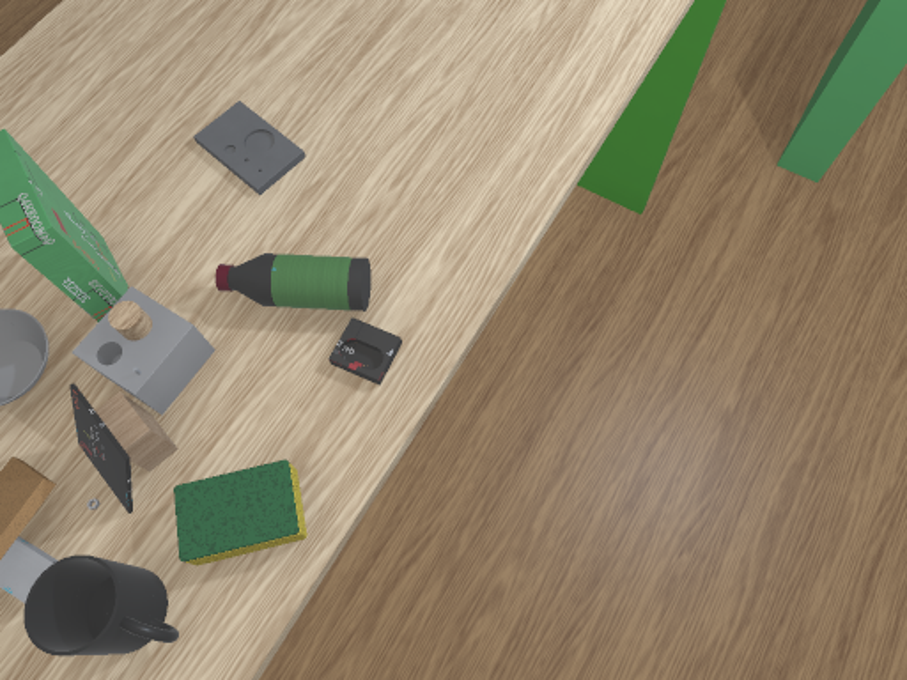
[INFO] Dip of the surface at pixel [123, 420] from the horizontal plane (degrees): 0°
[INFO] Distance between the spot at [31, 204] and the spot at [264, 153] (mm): 301 mm
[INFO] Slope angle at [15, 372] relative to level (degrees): 0°
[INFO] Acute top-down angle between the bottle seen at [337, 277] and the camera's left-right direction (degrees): 4°
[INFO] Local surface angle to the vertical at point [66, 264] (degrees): 0°
